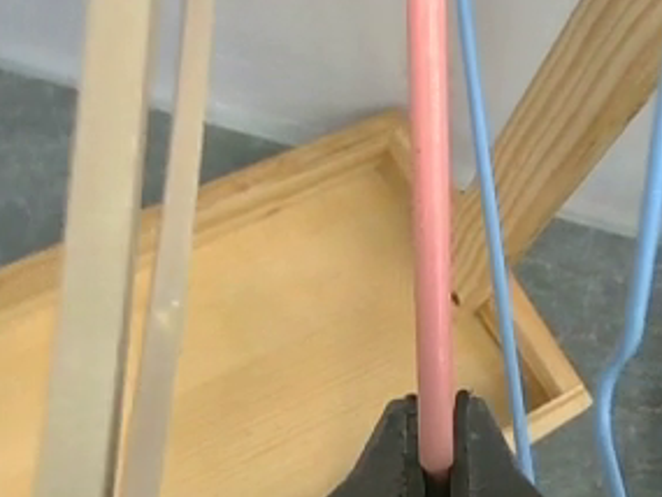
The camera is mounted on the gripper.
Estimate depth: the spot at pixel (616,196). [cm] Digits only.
64.6

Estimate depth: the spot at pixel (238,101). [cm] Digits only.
65.4

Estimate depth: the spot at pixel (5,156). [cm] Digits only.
62.3

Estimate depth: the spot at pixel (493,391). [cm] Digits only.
58.5

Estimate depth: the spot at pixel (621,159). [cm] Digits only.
61.1

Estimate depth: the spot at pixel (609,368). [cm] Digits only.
60.3

